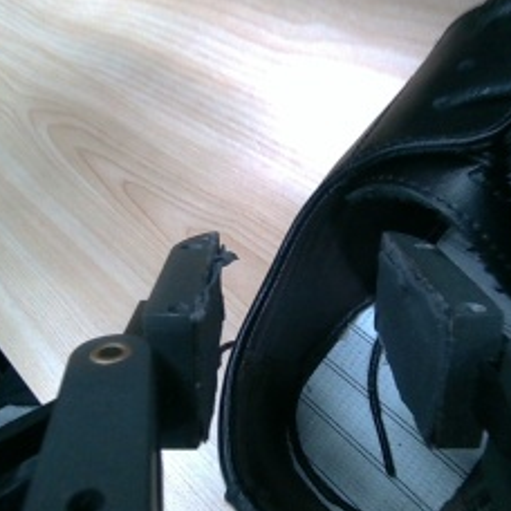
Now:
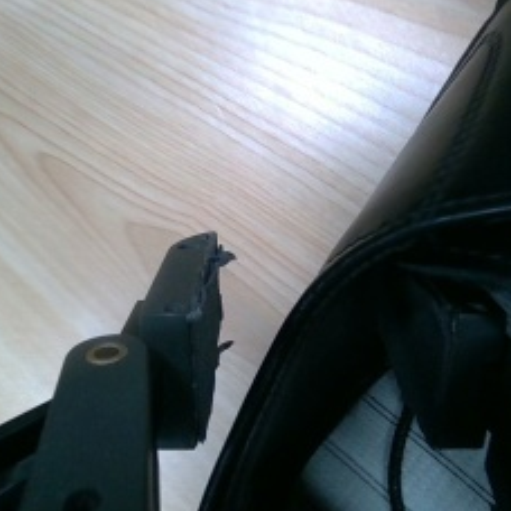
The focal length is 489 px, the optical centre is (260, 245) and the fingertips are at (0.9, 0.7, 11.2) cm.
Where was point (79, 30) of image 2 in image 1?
[155, 92]
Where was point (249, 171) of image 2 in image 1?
[278, 187]
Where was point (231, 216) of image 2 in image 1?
[265, 220]
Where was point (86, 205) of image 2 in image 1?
[157, 216]
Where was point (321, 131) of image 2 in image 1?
[330, 155]
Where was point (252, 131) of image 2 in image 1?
[280, 158]
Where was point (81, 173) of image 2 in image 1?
[154, 194]
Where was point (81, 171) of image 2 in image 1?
[154, 192]
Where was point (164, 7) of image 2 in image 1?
[218, 74]
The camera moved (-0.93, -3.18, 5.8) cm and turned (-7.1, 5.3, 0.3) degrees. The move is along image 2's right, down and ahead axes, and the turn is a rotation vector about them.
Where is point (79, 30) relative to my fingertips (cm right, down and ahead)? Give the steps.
In image 1: (155, 92)
Lens distortion: small, but there's too little parallax to triangulate reliably
Depth by eye ≈ 22.0 cm
Right of the camera = (x - centre x) × depth / focal length = (79 - 260) × 22.0 / 489 = -8.1 cm
Down from the camera = (y - centre y) × depth / focal length = (30 - 245) × 22.0 / 489 = -9.7 cm
Offset = (right, down, depth) - fingertips = (-8.1, -9.7, 22.0) - (0.9, 0.7, 11.2) = (-9.0, -10.4, 10.8) cm
Between the fingers? no
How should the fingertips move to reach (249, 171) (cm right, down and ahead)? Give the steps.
In image 1: (278, 187)
Lens distortion: small
Without the rotation = (278, 187) rotated by (7.1, -5.3, -0.3) degrees = (232, 124)
Shift in y = 124 - 171 = -47 px
Pixels from centre = 124 - 245 = -121 px
Depth = (focal length × move down - pixels from centre × move ahead) / shift = (489 × (-3.18) - (-121) × 5.8) / (-47) = (-1555.02 - (-701.8)) / (-47) = -853.22 / (-47) = 18.2 cm
Right of the camera = (x - centre x) × depth / focal length = (249 - 260) × 18.2 / 489 = -0.4 cm
Down from the camera = (y - centre y) × depth / focal length = (171 - 245) × 18.2 / 489 = -2.8 cm
Offset = (right, down, depth) - fingertips = (-0.4, -2.8, 18.2) - (0.9, 0.7, 11.2) = (-1.3, -3.5, 7.0) cm
Between the fingers? no
